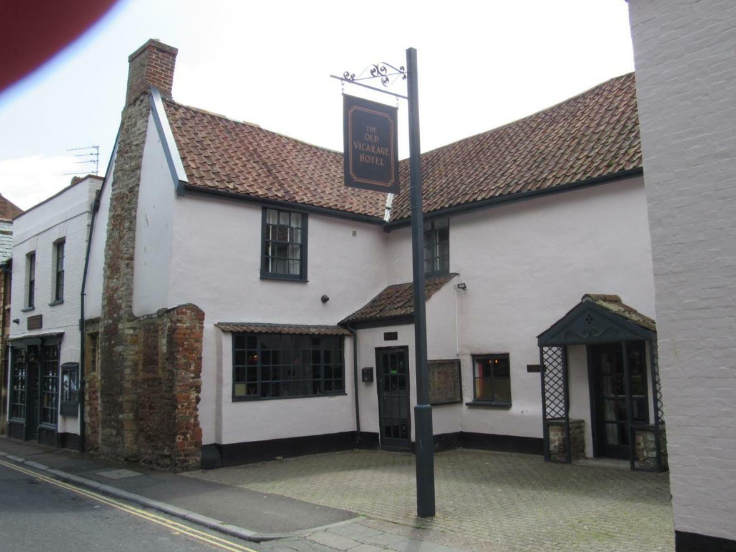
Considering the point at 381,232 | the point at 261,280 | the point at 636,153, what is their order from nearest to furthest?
the point at 636,153, the point at 261,280, the point at 381,232

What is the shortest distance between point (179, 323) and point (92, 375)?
4588 mm

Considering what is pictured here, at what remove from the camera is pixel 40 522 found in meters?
8.45

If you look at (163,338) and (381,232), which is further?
(381,232)

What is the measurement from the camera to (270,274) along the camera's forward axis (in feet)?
48.0

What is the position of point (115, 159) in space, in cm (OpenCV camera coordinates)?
(-626, -289, 1601)

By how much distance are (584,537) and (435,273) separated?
9222 mm

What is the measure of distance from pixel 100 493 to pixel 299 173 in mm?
8918

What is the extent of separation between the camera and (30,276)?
20.2 m

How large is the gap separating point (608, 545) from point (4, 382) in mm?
20234

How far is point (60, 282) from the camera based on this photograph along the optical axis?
18420 mm

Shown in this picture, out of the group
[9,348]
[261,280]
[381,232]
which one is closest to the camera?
[261,280]

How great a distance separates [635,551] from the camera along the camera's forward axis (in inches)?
258

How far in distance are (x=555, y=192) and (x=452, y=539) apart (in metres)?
8.29

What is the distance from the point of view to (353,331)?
1582 cm

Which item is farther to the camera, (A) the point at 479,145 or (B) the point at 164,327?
(A) the point at 479,145

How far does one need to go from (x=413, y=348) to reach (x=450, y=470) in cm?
312

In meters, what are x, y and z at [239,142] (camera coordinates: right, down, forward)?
(-3.19, -3.32, 16.11)

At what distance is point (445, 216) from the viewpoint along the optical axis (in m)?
15.6

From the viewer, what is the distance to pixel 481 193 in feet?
48.2

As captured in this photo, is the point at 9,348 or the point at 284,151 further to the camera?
the point at 9,348

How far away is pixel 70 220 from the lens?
58.3 feet

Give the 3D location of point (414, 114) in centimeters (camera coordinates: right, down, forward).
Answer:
(64, -224, 897)
